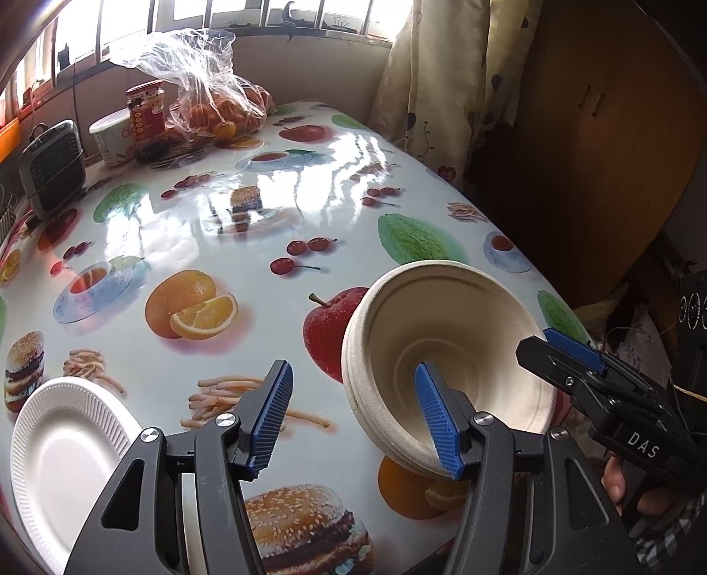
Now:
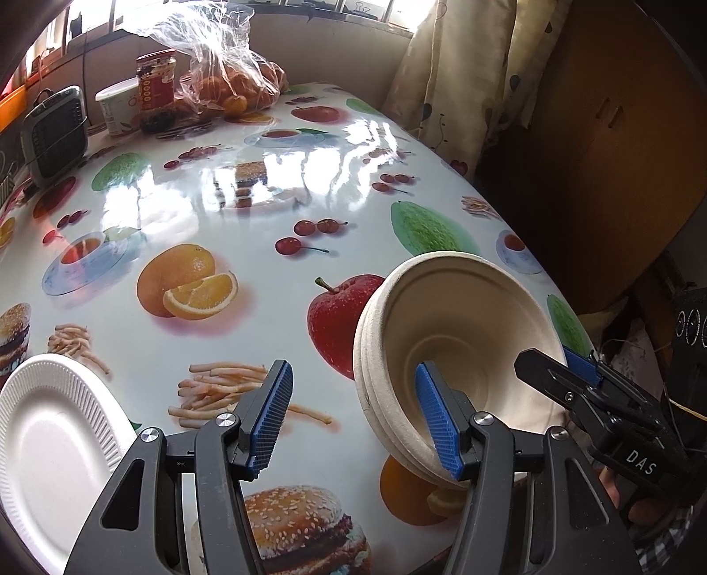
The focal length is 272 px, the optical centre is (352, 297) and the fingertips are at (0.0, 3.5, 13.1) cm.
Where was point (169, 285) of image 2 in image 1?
[174, 308]
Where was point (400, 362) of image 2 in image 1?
[390, 367]
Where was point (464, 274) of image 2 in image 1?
[445, 280]
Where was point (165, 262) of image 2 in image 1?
[169, 288]
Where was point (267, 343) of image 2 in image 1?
[267, 355]
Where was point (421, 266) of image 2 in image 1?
[401, 276]
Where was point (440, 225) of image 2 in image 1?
[426, 234]
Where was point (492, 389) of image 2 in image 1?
[482, 388]
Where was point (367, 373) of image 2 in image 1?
[353, 377]
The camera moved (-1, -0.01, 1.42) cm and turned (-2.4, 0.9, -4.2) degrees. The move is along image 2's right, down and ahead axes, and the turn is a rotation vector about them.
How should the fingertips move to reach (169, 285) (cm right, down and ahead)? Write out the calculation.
Match in image 1: (174, 308)
Lens distortion: too large to triangulate
Estimated depth: about 16.2 cm
Right of the camera: about -13.0 cm
Down from the camera: about -0.9 cm
From the fingertips = (right, down, depth) - fingertips = (-13.0, -0.9, 16.2) - (0.0, 3.5, 13.1) = (-13.0, -4.4, 3.1) cm
Is that point where the fingertips would close? no
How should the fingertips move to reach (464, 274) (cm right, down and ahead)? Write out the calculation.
Match in image 1: (445, 280)
Lens distortion: too large to triangulate
Estimated depth: about 15.4 cm
Right of the camera: about 6.8 cm
Down from the camera: about -1.4 cm
From the fingertips = (right, down, depth) - fingertips = (6.8, -1.4, 15.4) - (0.0, 3.5, 13.1) = (6.8, -4.9, 2.3) cm
Is that point where the fingertips would close? no
